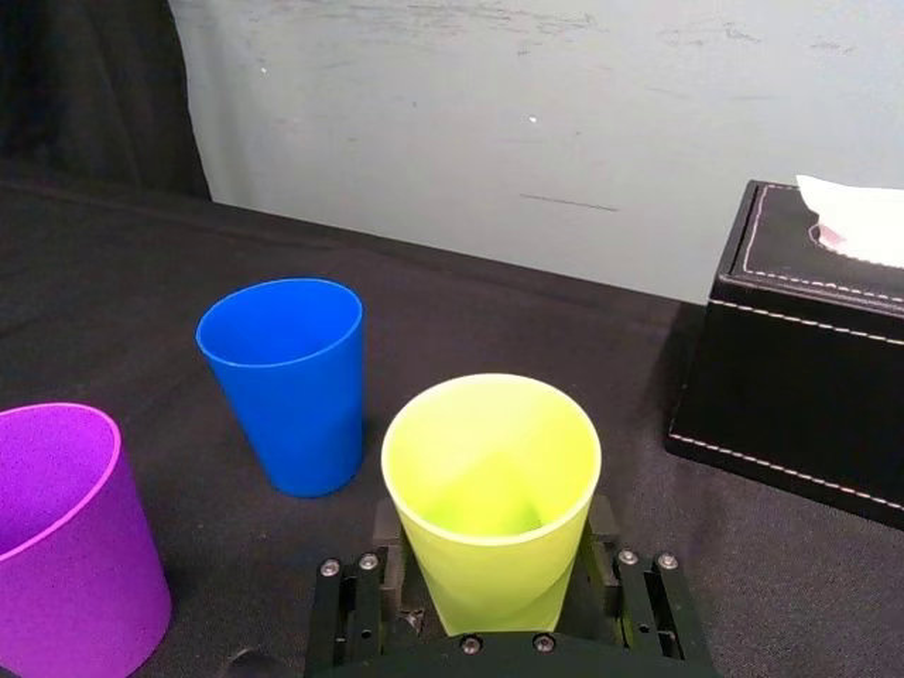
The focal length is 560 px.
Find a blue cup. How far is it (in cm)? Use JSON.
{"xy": [283, 383], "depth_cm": 19.8}
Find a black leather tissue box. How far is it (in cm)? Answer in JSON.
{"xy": [819, 355], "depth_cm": 20.8}
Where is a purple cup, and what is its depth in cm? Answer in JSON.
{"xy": [64, 545], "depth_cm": 14.1}
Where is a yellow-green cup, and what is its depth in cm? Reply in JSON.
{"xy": [493, 493], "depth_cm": 18.6}
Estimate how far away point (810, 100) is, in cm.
49.5
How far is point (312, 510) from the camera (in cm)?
24.1
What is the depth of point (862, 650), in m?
0.191
